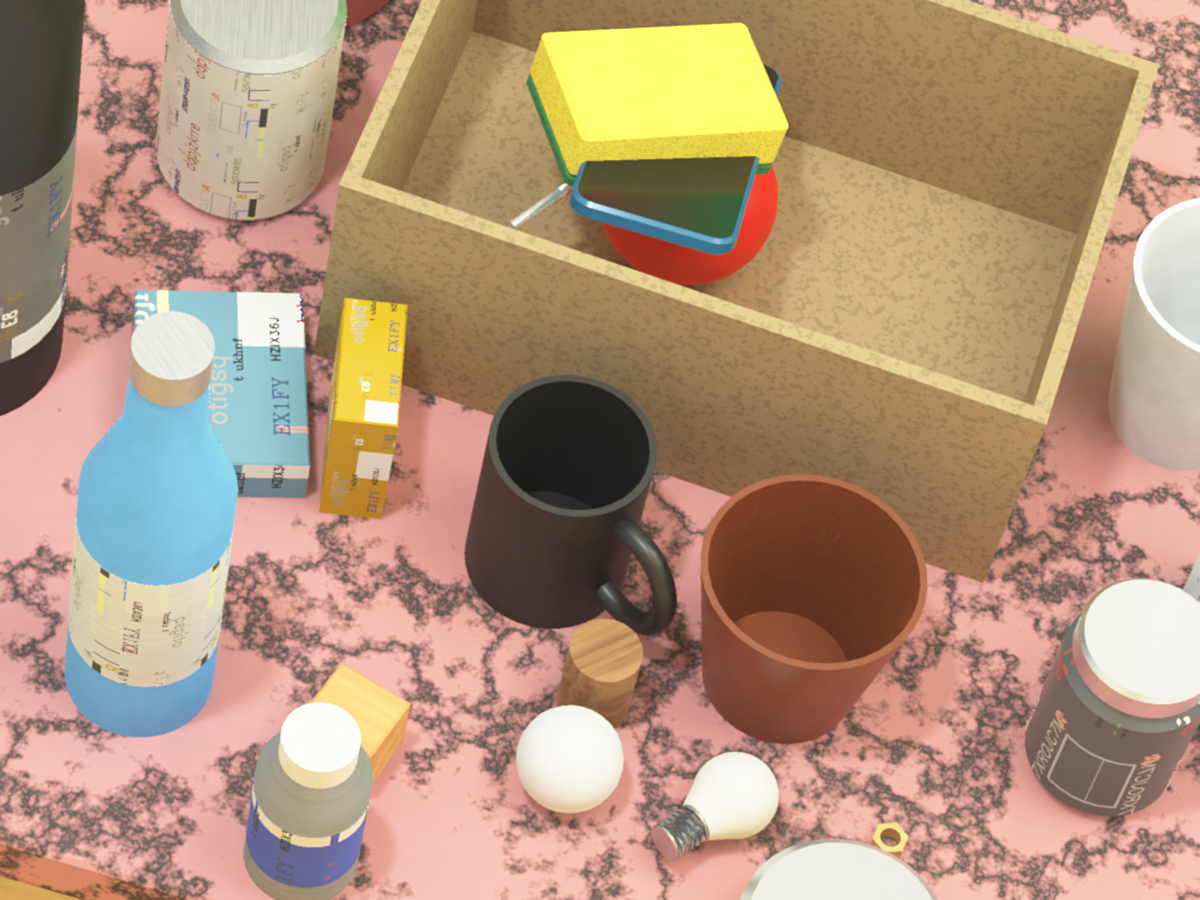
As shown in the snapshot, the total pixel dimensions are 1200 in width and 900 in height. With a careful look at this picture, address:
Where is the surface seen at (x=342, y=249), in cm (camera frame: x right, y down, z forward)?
(-10.6, -8.2, 181.0)

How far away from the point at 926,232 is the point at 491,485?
29.0 cm

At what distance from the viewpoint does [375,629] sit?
180.3 cm

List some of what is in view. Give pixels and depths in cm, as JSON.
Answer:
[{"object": "bulb", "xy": [720, 805], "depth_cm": 174.6}, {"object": "ball", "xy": [569, 759], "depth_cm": 173.5}]

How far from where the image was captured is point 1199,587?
5.846 feet

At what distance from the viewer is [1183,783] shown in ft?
5.96

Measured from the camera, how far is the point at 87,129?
1.92 meters

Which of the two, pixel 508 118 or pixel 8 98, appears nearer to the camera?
pixel 8 98

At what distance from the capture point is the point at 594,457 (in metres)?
1.82

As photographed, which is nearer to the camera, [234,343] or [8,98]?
[8,98]

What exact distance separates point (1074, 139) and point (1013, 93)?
35mm

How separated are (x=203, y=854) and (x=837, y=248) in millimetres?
415

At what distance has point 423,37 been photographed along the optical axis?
1.82 metres

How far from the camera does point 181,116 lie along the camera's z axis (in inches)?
73.37

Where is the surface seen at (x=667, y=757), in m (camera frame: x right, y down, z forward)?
(0.027, 0.125, 1.789)

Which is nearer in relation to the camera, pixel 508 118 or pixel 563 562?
pixel 563 562

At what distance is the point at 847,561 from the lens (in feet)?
5.90

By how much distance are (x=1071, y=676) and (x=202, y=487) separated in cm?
36.0
